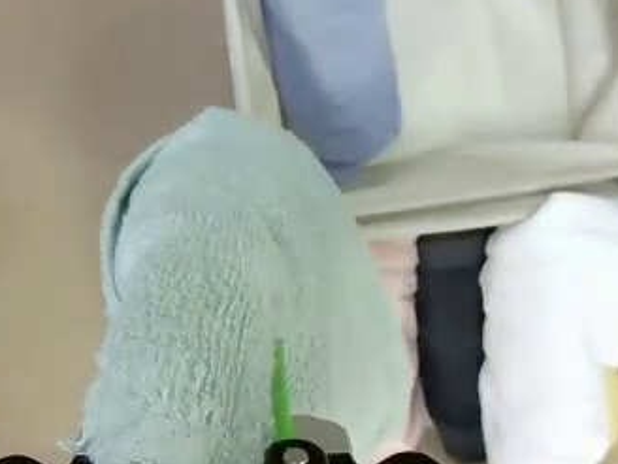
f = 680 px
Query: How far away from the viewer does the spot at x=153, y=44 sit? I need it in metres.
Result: Approx. 0.528 metres
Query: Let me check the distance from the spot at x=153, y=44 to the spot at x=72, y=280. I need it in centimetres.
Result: Approx. 21.1 centimetres
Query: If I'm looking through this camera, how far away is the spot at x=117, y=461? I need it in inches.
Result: Approx. 3.7 inches
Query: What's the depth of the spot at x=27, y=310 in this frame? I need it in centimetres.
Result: Approx. 56.4 centimetres
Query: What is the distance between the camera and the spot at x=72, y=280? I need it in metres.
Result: Approx. 0.560 metres
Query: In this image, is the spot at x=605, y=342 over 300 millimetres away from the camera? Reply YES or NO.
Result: YES
